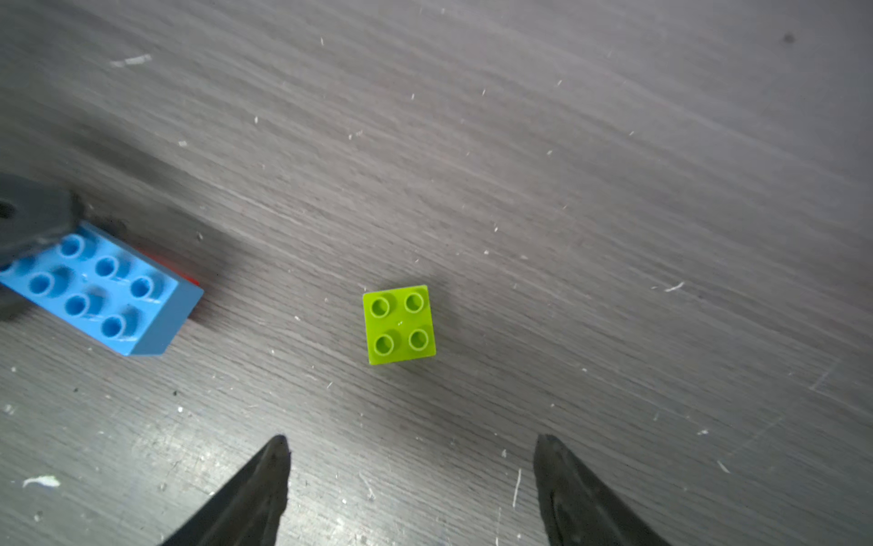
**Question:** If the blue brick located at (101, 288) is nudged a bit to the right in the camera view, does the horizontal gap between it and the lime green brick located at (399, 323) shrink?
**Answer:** yes

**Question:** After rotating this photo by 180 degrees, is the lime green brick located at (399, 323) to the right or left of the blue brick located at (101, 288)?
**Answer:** left

